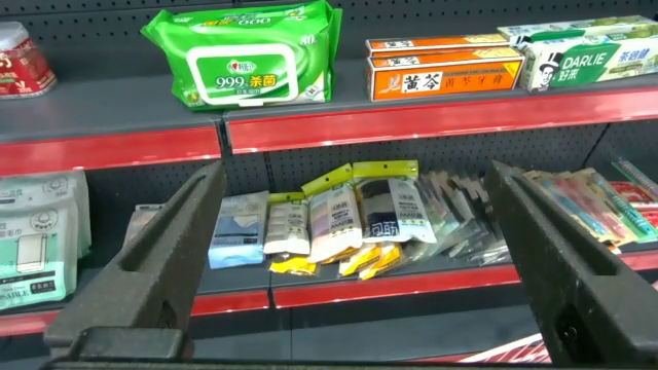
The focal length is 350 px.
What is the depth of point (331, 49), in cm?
38.8
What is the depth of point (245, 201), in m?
0.828
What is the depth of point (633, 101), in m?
0.454
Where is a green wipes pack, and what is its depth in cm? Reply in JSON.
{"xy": [252, 54], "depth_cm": 36.5}
